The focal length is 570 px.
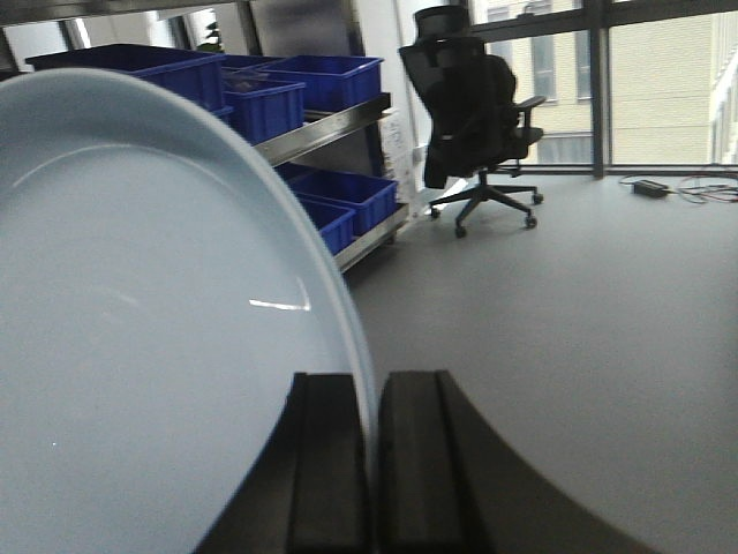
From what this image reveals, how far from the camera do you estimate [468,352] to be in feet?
6.539

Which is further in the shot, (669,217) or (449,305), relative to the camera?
(669,217)

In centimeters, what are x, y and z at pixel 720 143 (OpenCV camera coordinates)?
(190.7, -61.7, 315.6)

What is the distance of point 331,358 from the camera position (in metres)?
0.143

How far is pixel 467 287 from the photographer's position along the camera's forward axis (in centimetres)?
245.3

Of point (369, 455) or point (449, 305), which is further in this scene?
point (449, 305)

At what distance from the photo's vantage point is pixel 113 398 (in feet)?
0.523

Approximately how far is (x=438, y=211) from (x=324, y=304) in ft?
10.864

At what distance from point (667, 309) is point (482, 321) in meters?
0.626

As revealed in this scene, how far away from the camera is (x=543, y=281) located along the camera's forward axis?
7.819 feet

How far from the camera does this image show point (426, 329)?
7.229ft

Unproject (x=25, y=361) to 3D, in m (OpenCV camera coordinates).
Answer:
(-0.098, 0.030, 0.166)

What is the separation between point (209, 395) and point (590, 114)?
3.686m

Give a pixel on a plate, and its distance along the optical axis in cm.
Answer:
(151,324), 15.9 cm

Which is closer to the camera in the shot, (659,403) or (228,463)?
(228,463)

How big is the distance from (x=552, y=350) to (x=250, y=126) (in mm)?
1289

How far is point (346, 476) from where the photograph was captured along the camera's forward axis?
83 mm

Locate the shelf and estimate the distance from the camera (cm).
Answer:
(329, 126), 242.6 cm

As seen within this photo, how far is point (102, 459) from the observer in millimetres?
160
